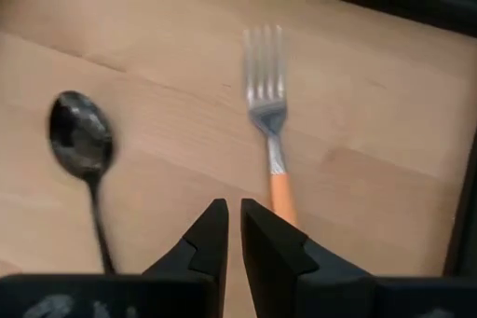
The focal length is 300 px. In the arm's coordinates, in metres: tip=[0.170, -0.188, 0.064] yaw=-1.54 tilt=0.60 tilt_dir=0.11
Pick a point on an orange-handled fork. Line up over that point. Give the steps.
Orange-handled fork: pixel (273, 121)
Spot straight below the gripper: (225, 228)
Gap right in the picture ≈ 0.032 m
Gap up in the picture ≈ 0.068 m
Picture right, in the arm's axes = (cos(yaw), sin(yaw)) = (cos(-1.54), sin(-1.54)) = (0.031, -1.000)
Picture up, in the arm's axes = (-sin(yaw), cos(yaw)) = (1.000, 0.031)
Move = gap right × picture right + gap up × picture up = 0.032 × (0.031, -1.000) + 0.068 × (1.000, 0.031) = (0.069, -0.030) m
Target = tip + move = (0.170, -0.188) + (0.069, -0.030) = (0.239, -0.218) m
Length of the move = √(0.069² + (-0.030)²) = 0.075 m
Lined up before the move (within 0.02 m)? 0.075 ≥ 0.02, so no
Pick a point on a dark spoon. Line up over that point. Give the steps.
Dark spoon: pixel (85, 148)
Spot straight below the gripper: (225, 228)
Gap right in the picture ≈ -0.085 m
Gap up in the picture ≈ 0.047 m
Picture right, in the arm's axes = (cos(yaw), sin(yaw)) = (cos(-1.54), sin(-1.54)) = (0.031, -1.000)
Picture up, in the arm's axes = (-sin(yaw), cos(yaw)) = (1.000, 0.031)
Move = gap right × picture right + gap up × picture up = -0.085 × (0.031, -1.000) + 0.047 × (1.000, 0.031) = (0.044, 0.086) m
Target = tip + move = (0.170, -0.188) + (0.044, 0.086) = (0.214, -0.102) m
Length of the move = √(0.044² + 0.086²) = 0.097 m
Lined up before the move (within 0.02 m)? 0.097 ≥ 0.02, so no
